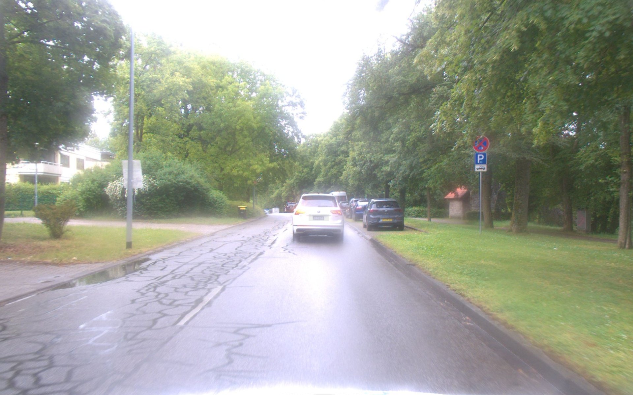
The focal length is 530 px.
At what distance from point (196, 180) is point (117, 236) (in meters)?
16.1

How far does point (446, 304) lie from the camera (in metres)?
7.71

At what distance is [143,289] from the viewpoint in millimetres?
9256

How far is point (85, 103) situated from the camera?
579 inches

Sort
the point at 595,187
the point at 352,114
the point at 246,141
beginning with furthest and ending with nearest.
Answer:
the point at 246,141
the point at 595,187
the point at 352,114

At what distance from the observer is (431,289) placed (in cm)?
909

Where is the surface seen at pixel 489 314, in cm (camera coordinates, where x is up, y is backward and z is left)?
(-142, -660, -208)

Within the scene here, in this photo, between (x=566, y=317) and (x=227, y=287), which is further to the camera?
(x=227, y=287)

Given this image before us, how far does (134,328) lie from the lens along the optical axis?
6.17 m

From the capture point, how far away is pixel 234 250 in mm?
16139

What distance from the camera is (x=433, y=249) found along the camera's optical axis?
13.4 metres

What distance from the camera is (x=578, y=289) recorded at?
27.0ft

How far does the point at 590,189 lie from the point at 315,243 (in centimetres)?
2050

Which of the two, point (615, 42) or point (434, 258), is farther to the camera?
point (434, 258)

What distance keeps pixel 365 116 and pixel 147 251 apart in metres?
13.4

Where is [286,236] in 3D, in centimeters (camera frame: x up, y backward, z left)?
(-159, -2083, 139)

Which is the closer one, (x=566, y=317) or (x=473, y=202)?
(x=566, y=317)

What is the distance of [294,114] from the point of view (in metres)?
47.0

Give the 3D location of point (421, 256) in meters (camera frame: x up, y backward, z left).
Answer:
(-1.35, -12.12, -2.28)

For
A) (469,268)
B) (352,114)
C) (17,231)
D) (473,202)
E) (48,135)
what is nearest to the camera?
(469,268)

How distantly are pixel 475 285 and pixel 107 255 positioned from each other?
33.5ft

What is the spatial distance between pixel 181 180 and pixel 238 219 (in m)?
6.77

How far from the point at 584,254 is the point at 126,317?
13.1 metres
